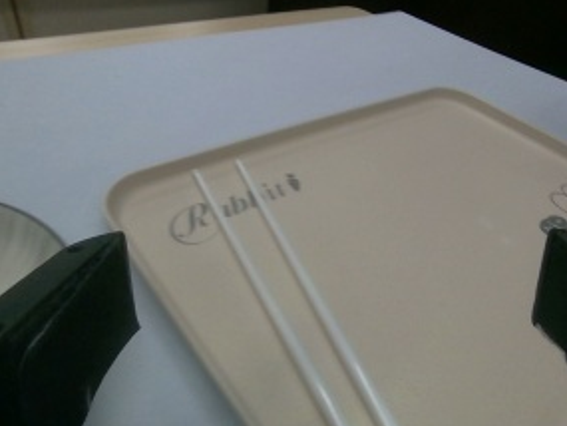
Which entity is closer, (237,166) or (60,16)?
(237,166)

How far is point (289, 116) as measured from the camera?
1.237 feet

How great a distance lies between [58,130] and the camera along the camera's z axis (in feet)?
1.035

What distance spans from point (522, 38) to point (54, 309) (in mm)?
1057

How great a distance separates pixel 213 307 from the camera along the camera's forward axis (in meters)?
0.214

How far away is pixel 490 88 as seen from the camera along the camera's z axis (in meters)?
0.493

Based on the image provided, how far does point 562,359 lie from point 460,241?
0.087 m

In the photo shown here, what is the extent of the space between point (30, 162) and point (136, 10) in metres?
1.462

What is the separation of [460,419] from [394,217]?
0.438 feet

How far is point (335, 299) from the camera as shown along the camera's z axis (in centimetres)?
22.8

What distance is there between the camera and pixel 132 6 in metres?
1.513

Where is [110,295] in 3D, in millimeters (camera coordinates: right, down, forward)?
(-32, 15, 80)

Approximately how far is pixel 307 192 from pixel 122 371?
163mm

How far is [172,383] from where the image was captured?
18.5 centimetres

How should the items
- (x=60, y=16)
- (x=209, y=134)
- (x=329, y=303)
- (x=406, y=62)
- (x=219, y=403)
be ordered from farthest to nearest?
(x=60, y=16), (x=406, y=62), (x=209, y=134), (x=329, y=303), (x=219, y=403)

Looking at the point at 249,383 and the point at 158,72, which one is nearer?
the point at 249,383

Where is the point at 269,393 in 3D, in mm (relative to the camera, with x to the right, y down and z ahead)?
(-6, 78, 184)

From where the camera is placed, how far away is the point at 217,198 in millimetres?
279

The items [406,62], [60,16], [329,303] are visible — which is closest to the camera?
[329,303]

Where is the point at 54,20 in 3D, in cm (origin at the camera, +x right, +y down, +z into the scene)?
(-73.0, -61.3, 138.0)

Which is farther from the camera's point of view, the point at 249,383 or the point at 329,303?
the point at 329,303

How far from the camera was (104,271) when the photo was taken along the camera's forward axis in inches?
3.10

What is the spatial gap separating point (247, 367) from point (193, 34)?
51.7 cm
